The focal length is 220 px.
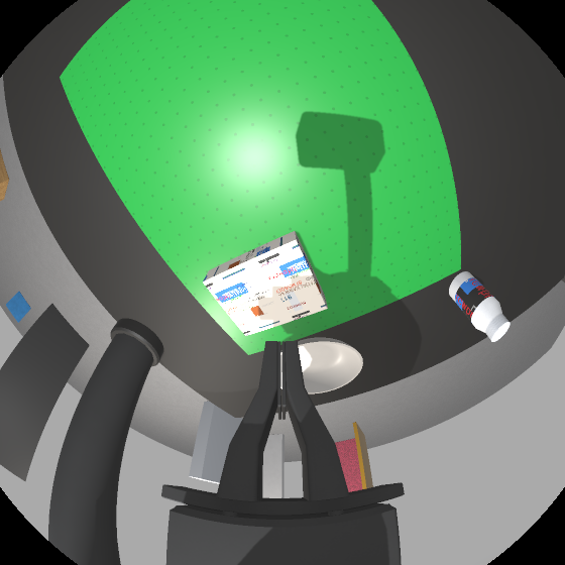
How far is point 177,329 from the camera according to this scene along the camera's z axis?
0.26m

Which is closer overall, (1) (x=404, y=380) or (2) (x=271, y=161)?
(2) (x=271, y=161)

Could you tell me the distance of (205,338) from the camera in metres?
0.27

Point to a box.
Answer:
[267,286]

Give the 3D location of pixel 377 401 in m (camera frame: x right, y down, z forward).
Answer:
(0.897, 1.116, 1.697)

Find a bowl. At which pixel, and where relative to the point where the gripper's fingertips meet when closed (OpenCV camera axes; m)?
(327,363), offset (0.064, 0.077, 0.174)

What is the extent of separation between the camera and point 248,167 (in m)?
0.16

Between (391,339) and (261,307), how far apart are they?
0.637 ft

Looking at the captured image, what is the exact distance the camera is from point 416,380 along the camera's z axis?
1.53 m

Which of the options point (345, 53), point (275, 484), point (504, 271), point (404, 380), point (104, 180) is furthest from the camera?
point (275, 484)

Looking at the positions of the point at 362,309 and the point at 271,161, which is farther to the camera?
the point at 362,309

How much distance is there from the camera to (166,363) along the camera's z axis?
0.31 meters

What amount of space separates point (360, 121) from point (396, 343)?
28.0 centimetres

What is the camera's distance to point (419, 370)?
1.074ft

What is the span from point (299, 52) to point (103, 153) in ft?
0.65

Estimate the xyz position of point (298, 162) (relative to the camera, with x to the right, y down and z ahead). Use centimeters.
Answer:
(1.2, -9.5, 15.4)

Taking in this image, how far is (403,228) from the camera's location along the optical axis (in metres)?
0.18

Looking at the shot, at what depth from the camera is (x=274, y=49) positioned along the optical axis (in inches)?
3.86

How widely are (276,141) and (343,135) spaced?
53mm

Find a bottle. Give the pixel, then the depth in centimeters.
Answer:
(478, 306), 17.0 centimeters
